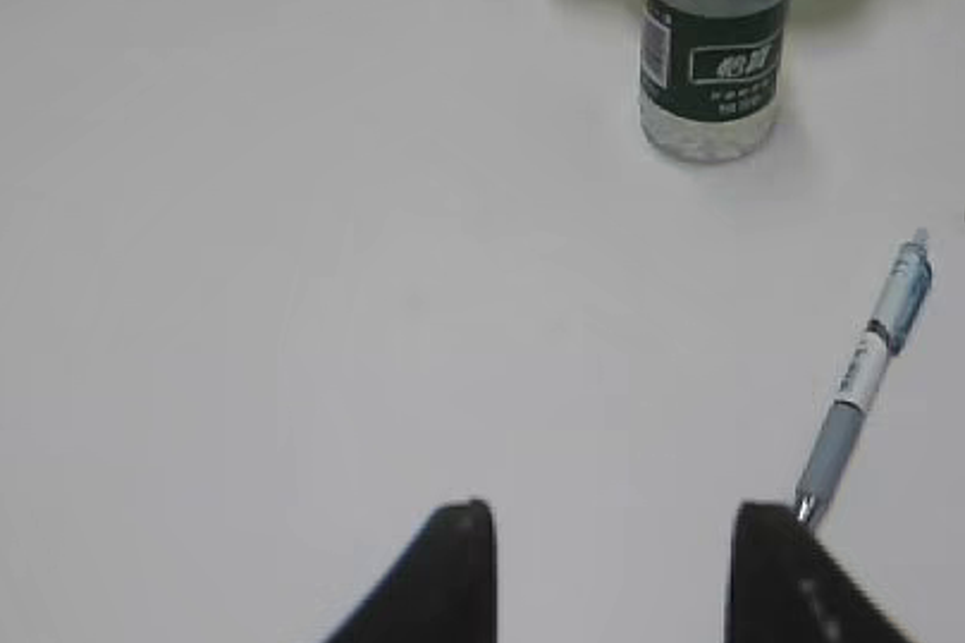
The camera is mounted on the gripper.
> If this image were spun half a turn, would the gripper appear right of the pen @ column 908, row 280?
yes
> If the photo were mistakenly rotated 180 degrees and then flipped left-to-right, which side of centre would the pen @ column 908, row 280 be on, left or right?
right
